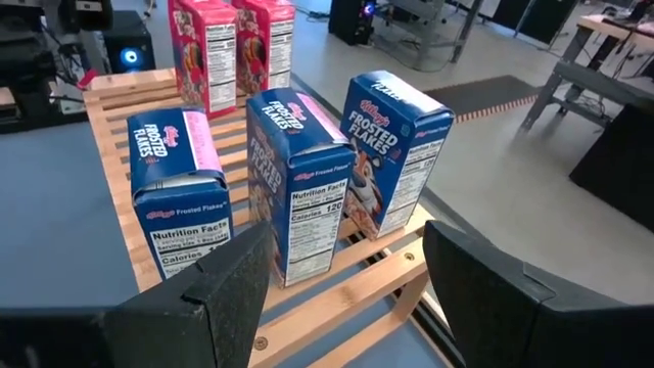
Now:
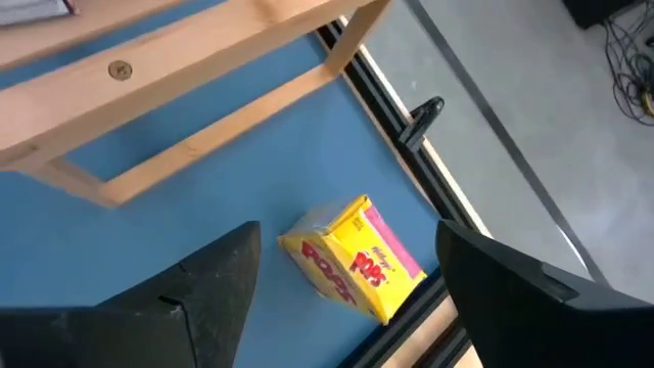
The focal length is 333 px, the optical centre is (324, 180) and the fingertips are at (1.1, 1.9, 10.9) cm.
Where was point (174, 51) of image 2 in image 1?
[292, 327]
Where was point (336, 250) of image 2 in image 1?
out of view
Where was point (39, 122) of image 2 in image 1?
out of view
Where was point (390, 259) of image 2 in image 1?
out of view
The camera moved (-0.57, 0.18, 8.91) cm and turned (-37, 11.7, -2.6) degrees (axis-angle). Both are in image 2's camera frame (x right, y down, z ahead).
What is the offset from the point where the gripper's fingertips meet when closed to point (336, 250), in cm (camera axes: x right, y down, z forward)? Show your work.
Same point in image 1: out of view, so can't triangulate
Estimated depth ≈ 20.2 cm
Right of the camera = (x − centre x) × depth ÷ focal length = (336 − 324) × 20.2 ÷ 333 = 0.7 cm
Down from the camera = (y − centre y) × depth ÷ focal length = (250 − 180) × 20.2 ÷ 333 = 4.2 cm
Offset = (right, down, depth) − fingertips = (0.7, 4.2, 20.2) − (1.1, 1.9, 10.9) = (-0.4, 2.3, 9.3) cm
Is that point where the fingertips would close? no
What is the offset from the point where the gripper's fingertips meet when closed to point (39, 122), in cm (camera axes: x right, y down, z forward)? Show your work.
Same point in image 1: out of view, so can't triangulate
Estimated depth ≈ 12.7 cm
Right of the camera = (x − centre x) × depth ÷ focal length = (39 − 324) × 12.7 ÷ 333 = -10.9 cm
Down from the camera = (y − centre y) × depth ÷ focal length = (122 − 180) × 12.7 ÷ 333 = -2.2 cm
Offset = (right, down, depth) − fingertips = (-10.9, -2.2, 12.7) − (1.1, 1.9, 10.9) = (-12.0, -4.1, 1.8) cm
Is that point where the fingertips would close? no
